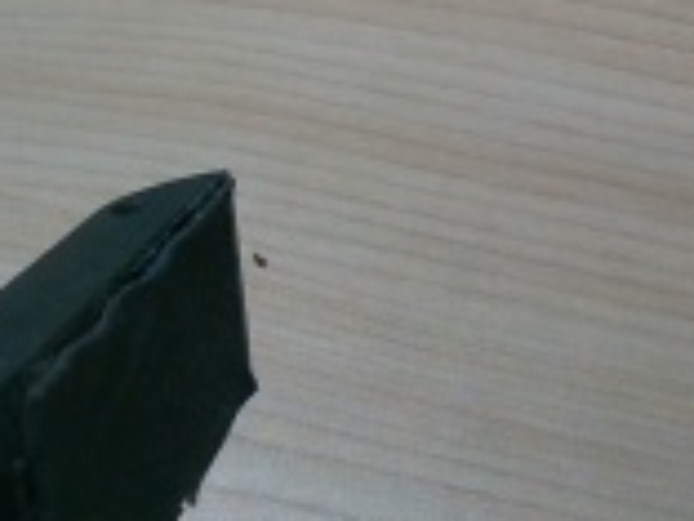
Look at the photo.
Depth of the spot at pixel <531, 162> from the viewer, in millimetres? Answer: 181 mm
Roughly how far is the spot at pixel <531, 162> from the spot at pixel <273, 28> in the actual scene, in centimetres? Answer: 7.0 cm
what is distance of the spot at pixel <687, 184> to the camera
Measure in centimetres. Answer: 17.1 cm
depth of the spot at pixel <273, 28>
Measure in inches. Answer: 8.5 in
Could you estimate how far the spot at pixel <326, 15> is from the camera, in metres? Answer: 0.216 m
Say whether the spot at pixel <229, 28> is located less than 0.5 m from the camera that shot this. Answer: Yes
